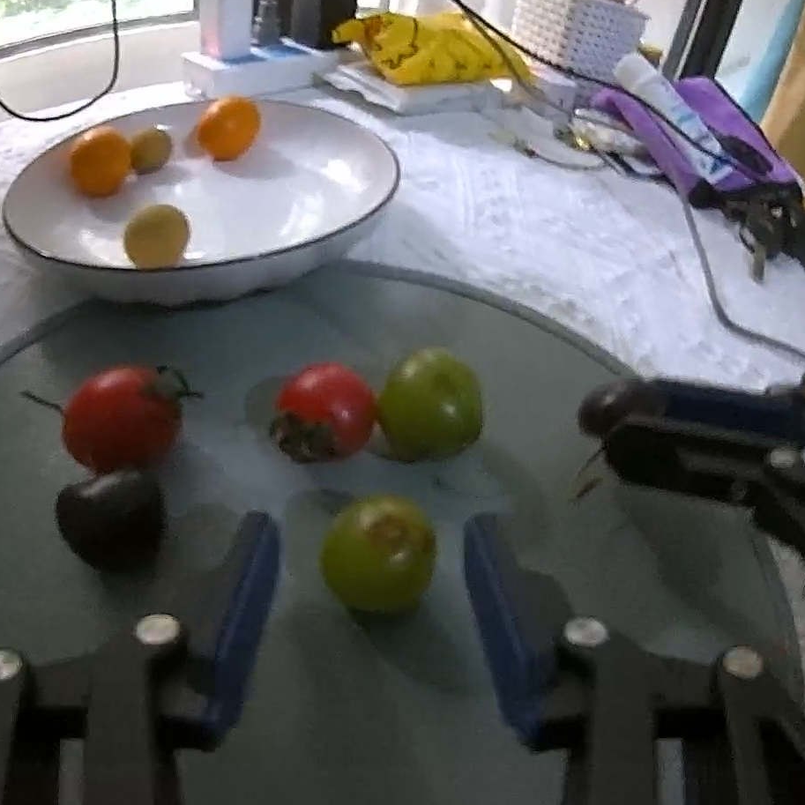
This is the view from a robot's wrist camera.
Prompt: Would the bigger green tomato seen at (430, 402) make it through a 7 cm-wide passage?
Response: yes

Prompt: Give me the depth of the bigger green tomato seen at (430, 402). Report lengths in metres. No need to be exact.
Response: Roughly 0.14 m from the viewpoint.

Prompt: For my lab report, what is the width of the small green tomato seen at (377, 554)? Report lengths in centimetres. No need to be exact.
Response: Maybe 3 cm.

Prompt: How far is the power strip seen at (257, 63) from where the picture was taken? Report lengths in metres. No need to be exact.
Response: Somewhere near 0.34 m.

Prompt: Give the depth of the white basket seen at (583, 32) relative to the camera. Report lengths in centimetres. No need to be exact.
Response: The depth is 36 cm.

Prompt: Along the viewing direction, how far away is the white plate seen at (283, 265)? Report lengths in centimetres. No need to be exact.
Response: About 17 cm.

